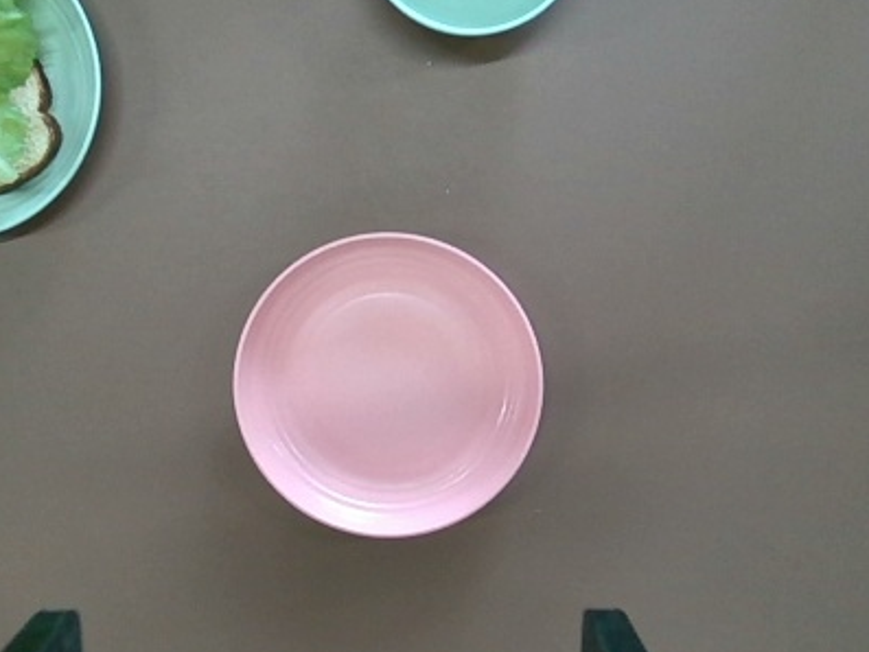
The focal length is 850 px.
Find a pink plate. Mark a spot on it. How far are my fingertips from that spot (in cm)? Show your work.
Where the fingertips would meet: at (334, 629), depth ≈ 16.4 cm
Pink plate: at (388, 364), depth ≈ 56.6 cm
Forward = object depth − fingertip depth = 56.6 − 16.4 = 40.2 cm
Right of the fingertips ≈ 1.1 cm
Down from the fingertips ≈ -2.6 cm
Distance = √(forward² + right² + down²) = √(40.2² + 1.1² + (-2.6)²) = 40.3 cm
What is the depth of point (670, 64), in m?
0.544
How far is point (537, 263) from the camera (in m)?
0.559
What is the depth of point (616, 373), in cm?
56.4
